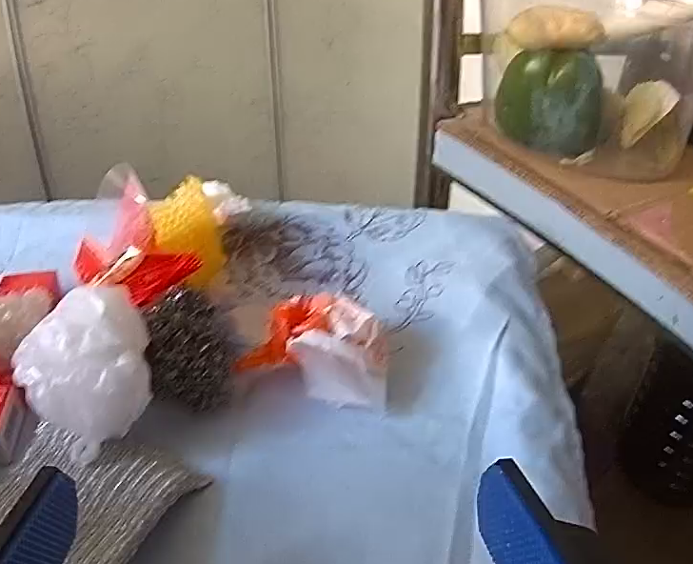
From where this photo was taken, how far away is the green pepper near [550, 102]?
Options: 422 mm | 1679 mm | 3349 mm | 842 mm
422 mm
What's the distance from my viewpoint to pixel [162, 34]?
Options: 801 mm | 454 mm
801 mm
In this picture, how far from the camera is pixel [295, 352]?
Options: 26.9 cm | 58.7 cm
26.9 cm
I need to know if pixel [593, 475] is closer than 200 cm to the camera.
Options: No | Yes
Yes
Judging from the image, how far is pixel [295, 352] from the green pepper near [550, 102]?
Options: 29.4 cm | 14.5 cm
29.4 cm
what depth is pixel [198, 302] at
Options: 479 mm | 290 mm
290 mm
